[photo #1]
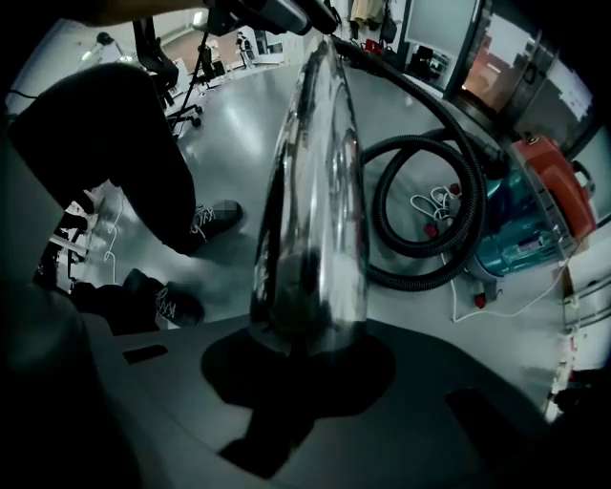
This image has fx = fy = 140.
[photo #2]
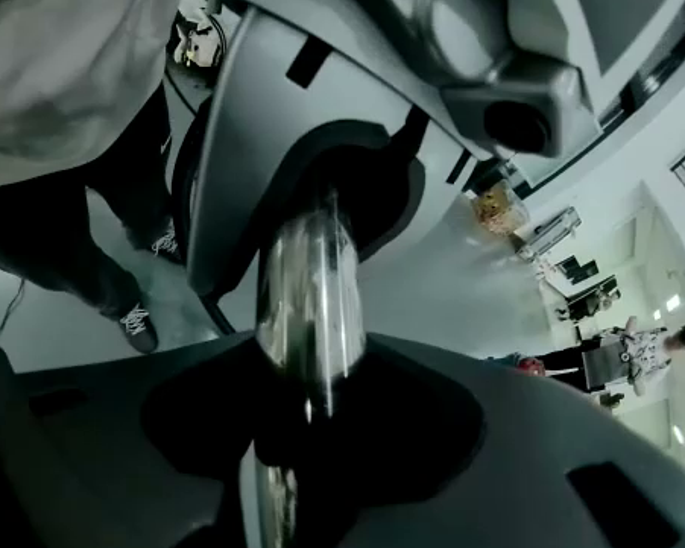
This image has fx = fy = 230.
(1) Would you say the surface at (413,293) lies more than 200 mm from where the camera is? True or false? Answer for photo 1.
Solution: true
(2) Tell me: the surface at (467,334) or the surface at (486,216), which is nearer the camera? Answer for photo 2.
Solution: surface at (467,334)
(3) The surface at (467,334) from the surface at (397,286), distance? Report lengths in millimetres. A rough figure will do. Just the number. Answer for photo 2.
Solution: 779
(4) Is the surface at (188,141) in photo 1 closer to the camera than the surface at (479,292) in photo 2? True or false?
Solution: true
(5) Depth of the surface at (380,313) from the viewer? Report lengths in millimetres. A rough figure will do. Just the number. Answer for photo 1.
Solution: 327
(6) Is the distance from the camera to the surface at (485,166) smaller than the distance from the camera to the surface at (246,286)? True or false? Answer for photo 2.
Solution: false
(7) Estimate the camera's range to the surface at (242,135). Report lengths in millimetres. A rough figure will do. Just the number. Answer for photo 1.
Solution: 623
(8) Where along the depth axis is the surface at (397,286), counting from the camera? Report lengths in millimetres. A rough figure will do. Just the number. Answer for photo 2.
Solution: 1447
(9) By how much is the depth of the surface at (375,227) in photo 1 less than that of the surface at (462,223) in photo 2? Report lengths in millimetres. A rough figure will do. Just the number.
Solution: 2037
